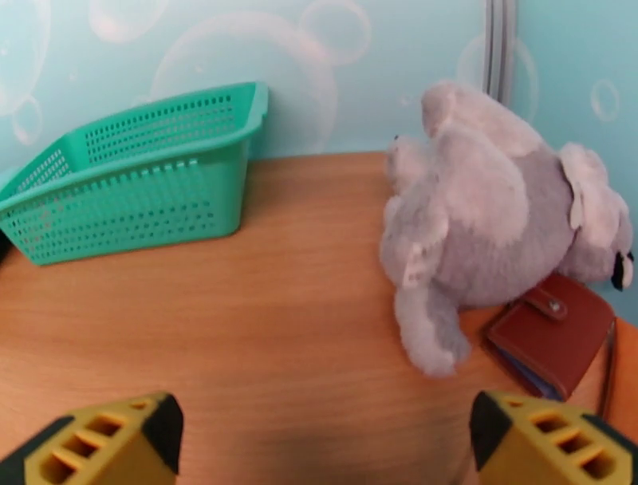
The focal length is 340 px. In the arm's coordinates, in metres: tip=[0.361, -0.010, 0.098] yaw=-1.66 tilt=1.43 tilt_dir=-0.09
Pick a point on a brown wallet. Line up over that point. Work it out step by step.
Brown wallet: pixel (558, 331)
Spot straight below the gripper: (336, 482)
Offset right in the picture ≈ 0.147 m
Offset up in the picture ≈ 0.066 m
Picture right, in the arm's axes = (cos(yaw), sin(yaw)) = (cos(-1.66), sin(-1.66)) = (-0.089, -0.996)
Picture up, in the arm's axes = (-sin(yaw), cos(yaw)) = (0.996, -0.089)
Move = offset right × picture right + offset up × picture up = 0.147 × (-0.089, -0.996) + 0.066 × (0.996, -0.089) = (0.053, -0.152) m
New position = tip + move = (0.361, -0.010) + (0.053, -0.152) = (0.414, -0.162) m
Length of the move = √(0.053² + (-0.152)²) = 0.161 m
Lined up before moving (within 0.02 m)? 0.161 ≥ 0.02, so no
